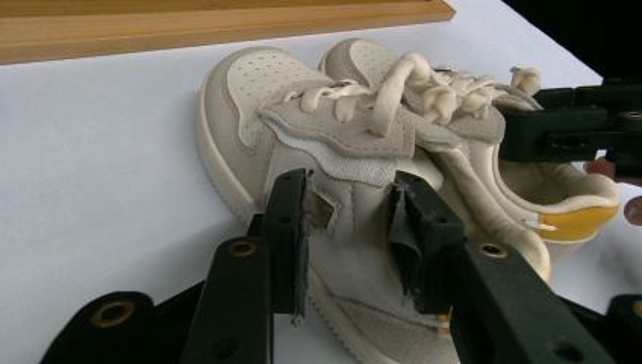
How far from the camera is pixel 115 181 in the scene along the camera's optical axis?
13.7 centimetres

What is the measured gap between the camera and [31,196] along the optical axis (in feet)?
0.406

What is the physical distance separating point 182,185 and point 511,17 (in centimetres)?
45.9

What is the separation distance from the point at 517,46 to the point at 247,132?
1.221 ft

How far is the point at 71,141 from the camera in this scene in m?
0.140

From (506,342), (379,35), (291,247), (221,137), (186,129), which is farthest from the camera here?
(379,35)

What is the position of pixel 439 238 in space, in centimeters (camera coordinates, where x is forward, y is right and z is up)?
(7.4, 2.7, -1.3)

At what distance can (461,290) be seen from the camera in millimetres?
71

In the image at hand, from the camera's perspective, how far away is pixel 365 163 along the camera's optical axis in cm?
9.4

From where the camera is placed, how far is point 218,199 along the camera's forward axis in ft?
0.488

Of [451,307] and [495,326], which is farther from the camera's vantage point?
[451,307]

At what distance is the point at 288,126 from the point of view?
102 millimetres

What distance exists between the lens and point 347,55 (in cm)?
18.3

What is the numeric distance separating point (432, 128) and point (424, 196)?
2.8cm

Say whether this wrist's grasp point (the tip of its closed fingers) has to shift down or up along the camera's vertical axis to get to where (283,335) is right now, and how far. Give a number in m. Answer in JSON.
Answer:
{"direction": "down", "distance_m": 0.051}

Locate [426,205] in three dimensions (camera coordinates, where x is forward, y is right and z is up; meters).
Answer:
(0.081, 0.026, -0.006)

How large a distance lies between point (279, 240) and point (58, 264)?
0.094 metres

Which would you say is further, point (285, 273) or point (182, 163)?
point (182, 163)

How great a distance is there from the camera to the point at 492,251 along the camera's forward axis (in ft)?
0.237

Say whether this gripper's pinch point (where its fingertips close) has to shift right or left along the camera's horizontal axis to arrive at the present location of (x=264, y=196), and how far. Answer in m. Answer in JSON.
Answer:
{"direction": "left", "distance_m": 0.030}

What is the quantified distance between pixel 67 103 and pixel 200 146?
0.209 ft

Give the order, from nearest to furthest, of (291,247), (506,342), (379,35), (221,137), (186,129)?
1. (506,342)
2. (291,247)
3. (221,137)
4. (186,129)
5. (379,35)

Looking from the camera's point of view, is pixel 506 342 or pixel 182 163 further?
pixel 182 163

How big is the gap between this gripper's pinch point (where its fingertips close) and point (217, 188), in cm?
6.7

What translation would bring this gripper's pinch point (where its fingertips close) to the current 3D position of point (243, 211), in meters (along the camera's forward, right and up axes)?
(0.015, -0.040, -0.004)

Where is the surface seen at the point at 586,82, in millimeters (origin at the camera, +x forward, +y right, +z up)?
(376, 306, 115)
